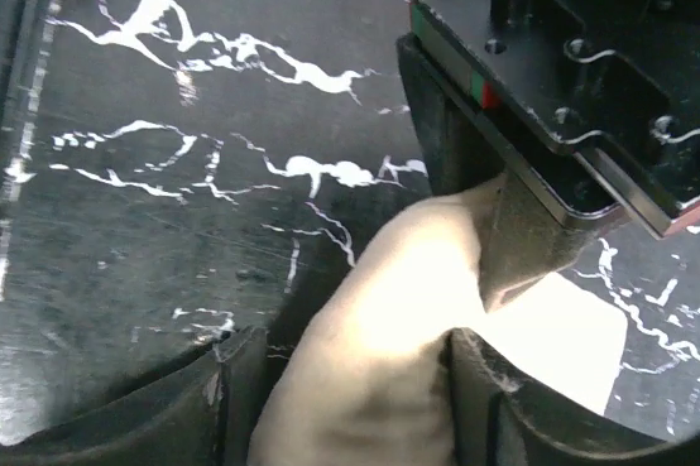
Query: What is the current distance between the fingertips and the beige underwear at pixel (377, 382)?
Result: About 0.9 inches
